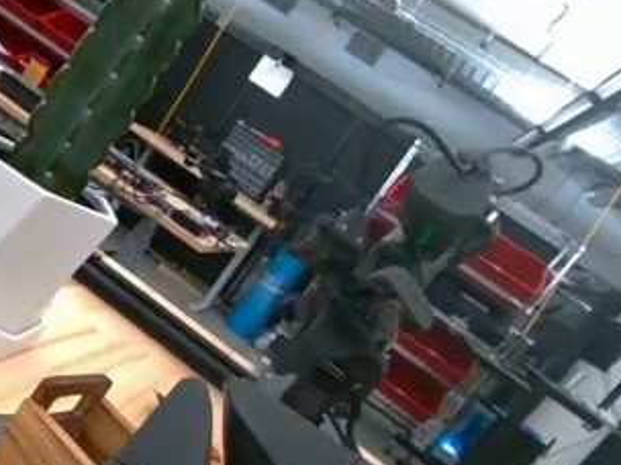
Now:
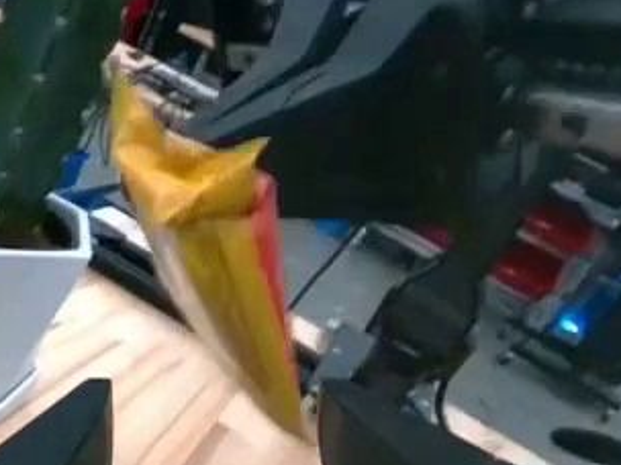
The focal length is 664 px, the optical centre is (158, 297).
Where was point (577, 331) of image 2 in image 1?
[453, 453]
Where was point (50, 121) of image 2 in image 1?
[110, 109]
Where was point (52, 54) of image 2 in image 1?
[126, 61]
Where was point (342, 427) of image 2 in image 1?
on the gripper
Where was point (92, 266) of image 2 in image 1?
[72, 273]
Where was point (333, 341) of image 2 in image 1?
[266, 371]
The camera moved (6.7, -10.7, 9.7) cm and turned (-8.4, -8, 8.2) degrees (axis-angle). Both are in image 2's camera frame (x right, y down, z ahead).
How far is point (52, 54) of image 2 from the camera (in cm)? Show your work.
In image 1: (126, 61)
Lens distortion: small
With the camera's turn undone = (126, 61) rotated by (8.4, 8, -8.2) degrees = (177, -54)
Shift in x = 177 − 52 = 125 px
Pixels from centre = 177 − 158 = 19 px
Depth = (focal length × move right − pixels from centre × move ahead) / shift = (664 × 6.7 − 19 × 9.7) / 125 = (4448.8 − 184.3) / 125 = 4264.5 / 125 = 34.1 cm
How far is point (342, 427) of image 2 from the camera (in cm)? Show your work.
In image 1: it moves with the camera, so can't triangulate
Depth by eye ≈ 9.4 cm
